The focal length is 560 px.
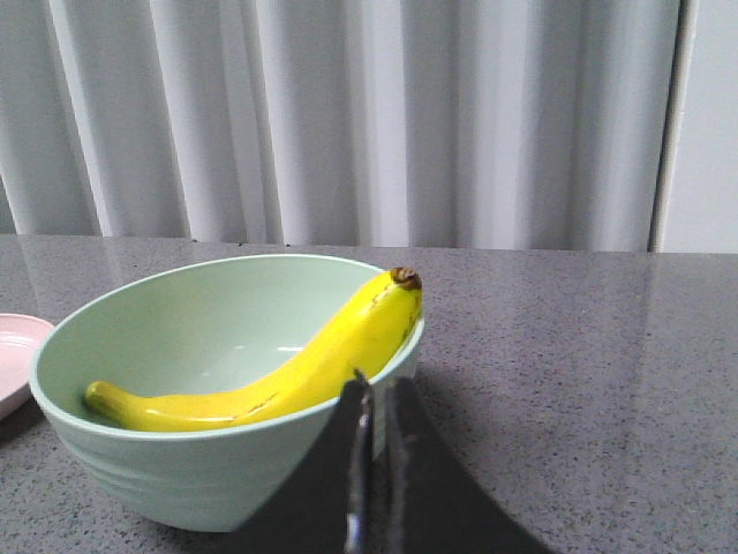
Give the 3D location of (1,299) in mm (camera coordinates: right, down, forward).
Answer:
(-390, 36, 598)

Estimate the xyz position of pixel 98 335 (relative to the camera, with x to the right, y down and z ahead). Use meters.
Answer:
(-0.156, 0.040, 0.323)

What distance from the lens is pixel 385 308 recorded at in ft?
0.932

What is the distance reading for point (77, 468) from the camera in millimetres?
338

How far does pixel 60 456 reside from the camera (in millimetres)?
349

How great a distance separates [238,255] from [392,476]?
24.92 inches

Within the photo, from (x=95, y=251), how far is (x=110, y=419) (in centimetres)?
49.4

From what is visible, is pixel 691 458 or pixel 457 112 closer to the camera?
pixel 691 458

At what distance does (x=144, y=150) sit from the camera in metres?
0.751

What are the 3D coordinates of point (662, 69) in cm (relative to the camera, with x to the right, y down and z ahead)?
(28.9, -19.5, 56.9)

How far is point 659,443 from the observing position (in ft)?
1.105

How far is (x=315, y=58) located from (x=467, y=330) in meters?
0.369

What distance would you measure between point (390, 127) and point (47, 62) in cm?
46.2

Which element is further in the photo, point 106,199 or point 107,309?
point 106,199

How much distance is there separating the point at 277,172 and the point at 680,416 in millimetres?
512

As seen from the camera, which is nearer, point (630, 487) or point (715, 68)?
point (630, 487)

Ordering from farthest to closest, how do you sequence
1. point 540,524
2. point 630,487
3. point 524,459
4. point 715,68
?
point 715,68
point 524,459
point 630,487
point 540,524

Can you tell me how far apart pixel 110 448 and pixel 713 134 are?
23.86 inches

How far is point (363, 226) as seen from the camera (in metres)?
0.724

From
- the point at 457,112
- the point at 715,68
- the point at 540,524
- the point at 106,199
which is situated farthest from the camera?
the point at 106,199

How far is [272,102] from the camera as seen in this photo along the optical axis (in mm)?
671

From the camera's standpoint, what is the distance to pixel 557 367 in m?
0.421

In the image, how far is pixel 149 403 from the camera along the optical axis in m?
0.305
